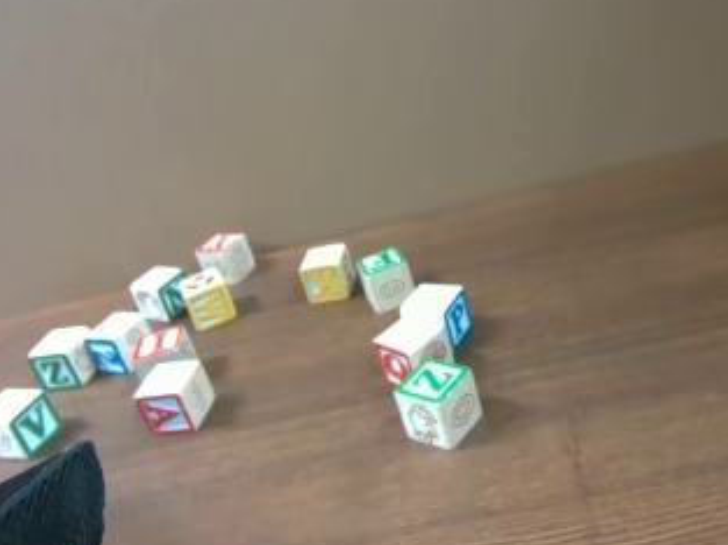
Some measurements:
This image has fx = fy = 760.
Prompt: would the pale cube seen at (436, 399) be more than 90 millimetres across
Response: No.

